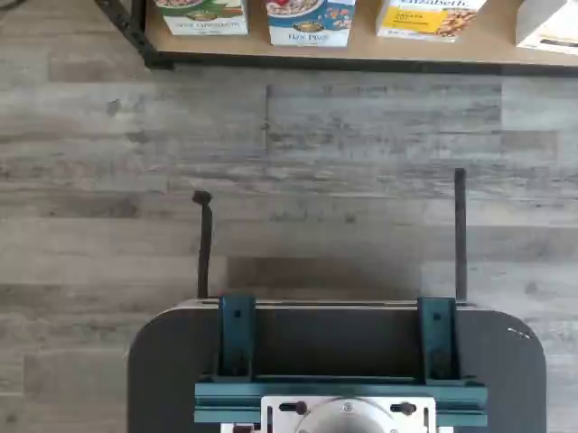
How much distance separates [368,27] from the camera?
913 mm

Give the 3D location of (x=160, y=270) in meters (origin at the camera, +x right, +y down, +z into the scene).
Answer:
(-0.248, 0.080, 0.991)

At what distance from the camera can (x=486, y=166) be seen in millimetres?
979

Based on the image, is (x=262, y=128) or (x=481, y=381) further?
(x=262, y=128)

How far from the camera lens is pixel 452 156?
0.980 meters

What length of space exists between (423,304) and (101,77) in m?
0.717

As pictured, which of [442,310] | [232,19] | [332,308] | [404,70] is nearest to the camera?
[442,310]

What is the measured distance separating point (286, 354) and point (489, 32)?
0.630m

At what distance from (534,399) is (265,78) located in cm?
67.3

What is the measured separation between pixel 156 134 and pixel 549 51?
2.272 feet

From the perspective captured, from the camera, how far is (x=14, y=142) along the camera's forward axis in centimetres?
99.9

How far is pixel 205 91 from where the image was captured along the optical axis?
0.993 metres

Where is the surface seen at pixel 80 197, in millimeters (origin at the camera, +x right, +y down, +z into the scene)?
(-392, -53, 995)

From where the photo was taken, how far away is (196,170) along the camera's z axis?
990mm

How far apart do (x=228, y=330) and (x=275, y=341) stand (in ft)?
0.232

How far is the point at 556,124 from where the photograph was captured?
3.214ft

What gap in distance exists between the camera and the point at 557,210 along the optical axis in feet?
3.200

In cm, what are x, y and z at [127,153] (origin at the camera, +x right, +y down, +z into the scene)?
(-30.7, -13.2, 99.4)

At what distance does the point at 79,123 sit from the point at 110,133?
6.1 cm

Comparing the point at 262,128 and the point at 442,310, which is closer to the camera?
the point at 442,310

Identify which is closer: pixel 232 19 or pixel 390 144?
pixel 232 19

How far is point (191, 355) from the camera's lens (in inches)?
26.58

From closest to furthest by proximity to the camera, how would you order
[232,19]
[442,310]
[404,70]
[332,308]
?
[442,310]
[332,308]
[232,19]
[404,70]
